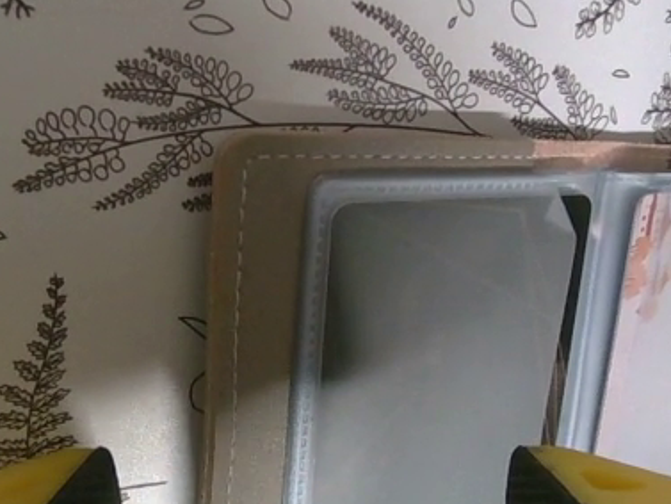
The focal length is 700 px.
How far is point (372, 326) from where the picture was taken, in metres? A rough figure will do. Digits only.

0.11

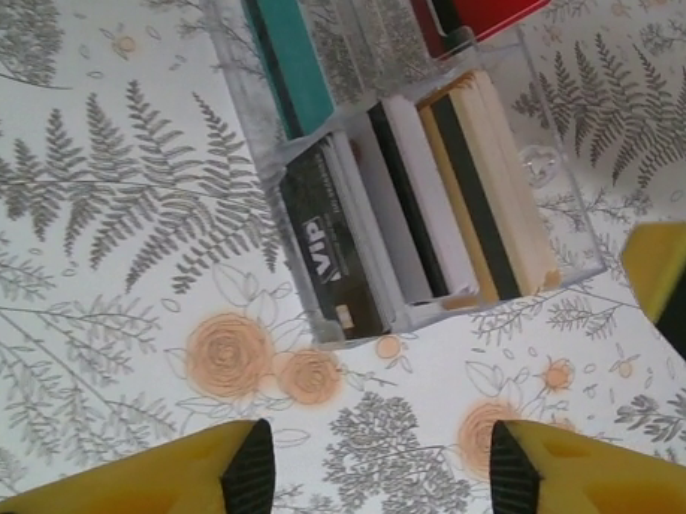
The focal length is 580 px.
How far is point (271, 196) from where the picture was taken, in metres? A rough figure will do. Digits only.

0.30

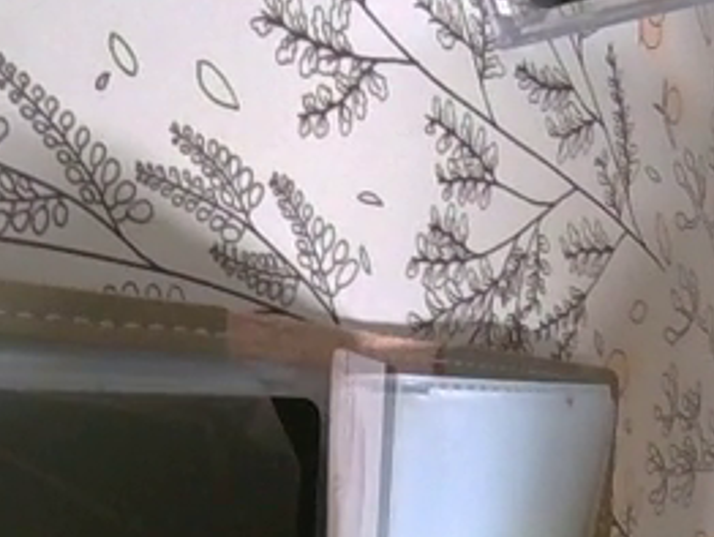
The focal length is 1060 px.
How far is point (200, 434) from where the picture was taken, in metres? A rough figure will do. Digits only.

0.11

